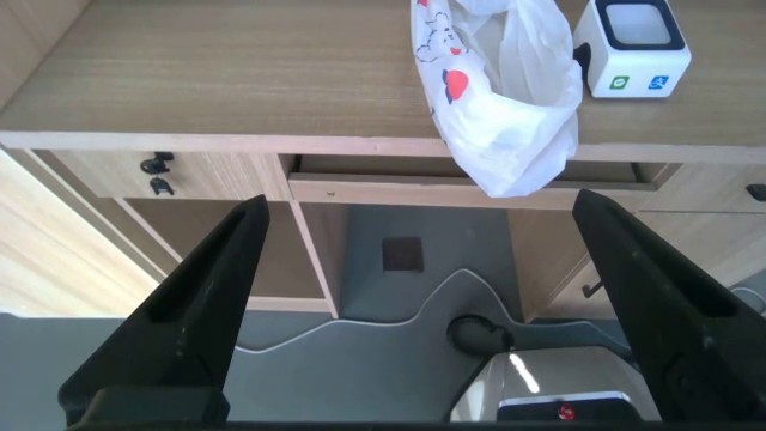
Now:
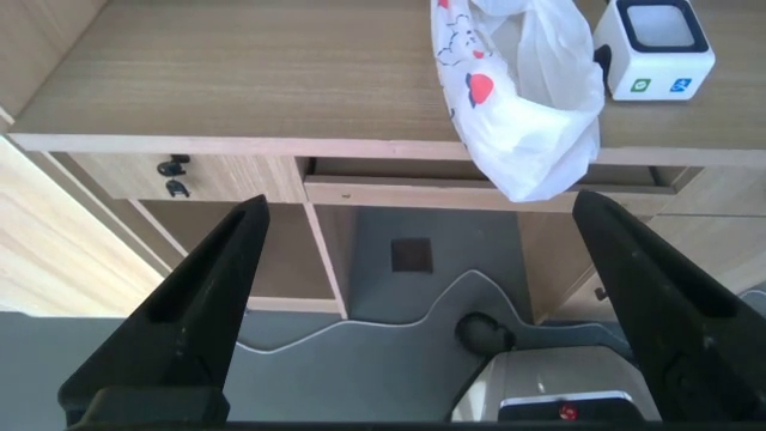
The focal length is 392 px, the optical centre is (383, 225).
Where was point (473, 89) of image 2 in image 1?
[449, 85]
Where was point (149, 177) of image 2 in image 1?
[132, 175]
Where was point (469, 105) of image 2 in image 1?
[446, 102]
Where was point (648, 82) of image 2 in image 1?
[626, 79]
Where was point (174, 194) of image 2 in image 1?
[158, 192]
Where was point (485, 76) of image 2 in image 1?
[460, 72]
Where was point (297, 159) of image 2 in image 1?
[280, 157]
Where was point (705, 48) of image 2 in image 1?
[681, 46]
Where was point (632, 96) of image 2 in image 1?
[611, 93]
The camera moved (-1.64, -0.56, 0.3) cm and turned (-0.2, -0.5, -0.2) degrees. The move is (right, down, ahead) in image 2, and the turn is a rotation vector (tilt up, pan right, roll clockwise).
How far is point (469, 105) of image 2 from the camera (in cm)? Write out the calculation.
Match in image 1: (446, 102)
Lens distortion: small
With the camera's turn undone = (446, 102) rotated by (0.2, 0.5, 0.2) degrees = (450, 101)
Disparity in x = 450 - 469 = -19 px
Pixels from centre = 450 - 383 = 67 px
Depth = (focal length * move right - pixels from centre * move ahead) / disparity = (392 * (-1.64) - 67 * 0.3) / (-19) = (-642.88 - 20.1) / (-19) = -662.98 / (-19) = 34.9 cm
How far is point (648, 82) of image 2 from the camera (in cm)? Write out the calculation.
Match in image 1: (626, 79)
Lens distortion: small
With the camera's turn undone = (626, 79) rotated by (0.2, 0.5, 0.2) degrees = (632, 77)
Disparity in x = 632 - 648 = -16 px
Pixels from centre = 632 - 383 = 249 px
Depth = (focal length * move right - pixels from centre * move ahead) / disparity = (392 * (-1.64) - 249 * 0.3) / (-16) = (-642.88 - 74.7) / (-16) = -717.58 / (-16) = 44.8 cm
